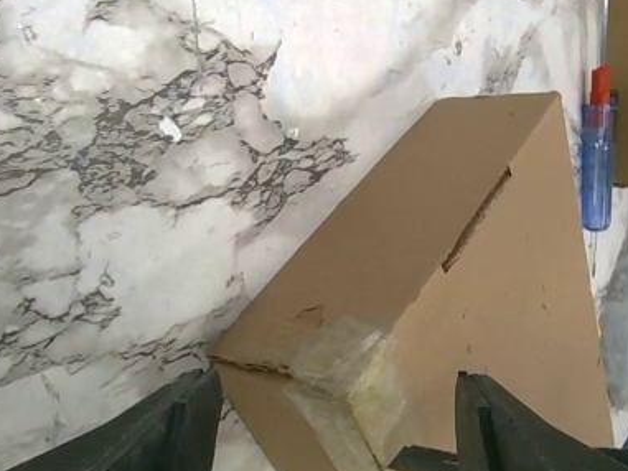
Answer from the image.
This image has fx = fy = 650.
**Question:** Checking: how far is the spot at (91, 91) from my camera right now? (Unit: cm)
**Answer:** Around 18.5 centimetres

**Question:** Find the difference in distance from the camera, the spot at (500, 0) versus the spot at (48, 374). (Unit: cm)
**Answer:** Around 18.8 centimetres

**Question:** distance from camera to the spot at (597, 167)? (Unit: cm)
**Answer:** Around 47.9 centimetres

